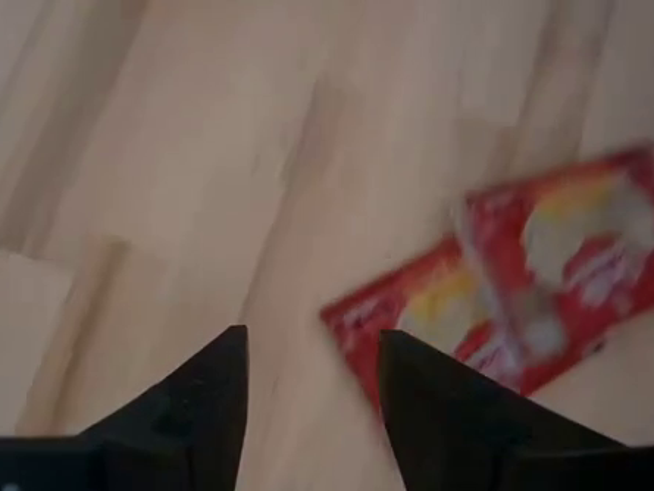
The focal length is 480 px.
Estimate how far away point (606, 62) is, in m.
0.339
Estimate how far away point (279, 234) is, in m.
0.280
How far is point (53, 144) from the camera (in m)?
0.260
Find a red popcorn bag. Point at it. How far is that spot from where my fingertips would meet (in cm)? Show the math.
Where the fingertips would meet: pixel (320, 352), depth ≈ 11.0 cm
Red popcorn bag: pixel (578, 249), depth ≈ 29.8 cm
Ahead = object depth − fingertip depth = 29.8 − 11.0 = 18.8 cm
Right of the fingertips ≈ 18.1 cm
Down from the fingertips ≈ -3.2 cm
Distance = √(ahead² + right² + down²) = √(18.8² + 18.1² + (-3.2)²) = 26.3 cm
